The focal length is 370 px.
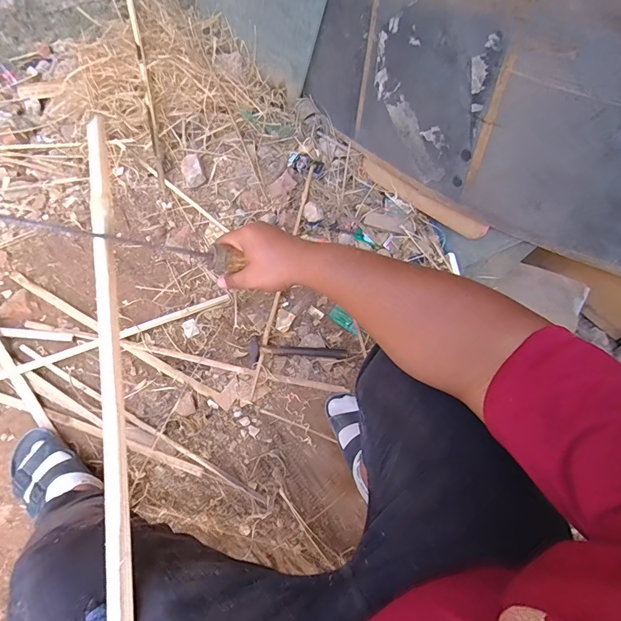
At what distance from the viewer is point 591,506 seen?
23.3 cm

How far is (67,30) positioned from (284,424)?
1779 mm

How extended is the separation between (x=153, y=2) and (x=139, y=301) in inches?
48.25

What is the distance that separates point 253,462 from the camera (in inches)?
30.14

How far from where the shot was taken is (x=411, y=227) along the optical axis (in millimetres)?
1009

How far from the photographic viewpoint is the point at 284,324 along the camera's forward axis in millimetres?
928

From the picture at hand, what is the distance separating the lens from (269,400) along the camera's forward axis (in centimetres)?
83.5

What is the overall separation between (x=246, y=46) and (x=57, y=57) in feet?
2.543

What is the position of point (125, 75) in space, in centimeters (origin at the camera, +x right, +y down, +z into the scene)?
(-61.1, -77.5, 122.3)

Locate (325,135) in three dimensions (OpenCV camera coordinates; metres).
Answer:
(0.051, -0.572, 1.211)

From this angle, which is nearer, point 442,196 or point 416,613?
point 416,613

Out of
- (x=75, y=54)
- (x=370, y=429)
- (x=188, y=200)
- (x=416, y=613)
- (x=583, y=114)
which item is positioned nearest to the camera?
(x=416, y=613)

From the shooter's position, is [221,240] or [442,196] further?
[442,196]

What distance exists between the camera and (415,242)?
100.4 cm

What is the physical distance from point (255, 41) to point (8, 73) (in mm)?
978

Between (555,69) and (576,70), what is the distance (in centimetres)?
3.4

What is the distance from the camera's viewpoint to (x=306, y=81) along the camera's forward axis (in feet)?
4.140

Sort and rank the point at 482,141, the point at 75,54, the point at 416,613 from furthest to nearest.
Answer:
the point at 75,54, the point at 482,141, the point at 416,613

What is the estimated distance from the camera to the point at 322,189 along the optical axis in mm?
1111

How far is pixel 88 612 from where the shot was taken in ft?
1.039

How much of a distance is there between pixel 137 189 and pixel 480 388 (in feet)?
3.920

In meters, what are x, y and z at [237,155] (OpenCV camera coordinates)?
(-0.235, -0.501, 1.200)
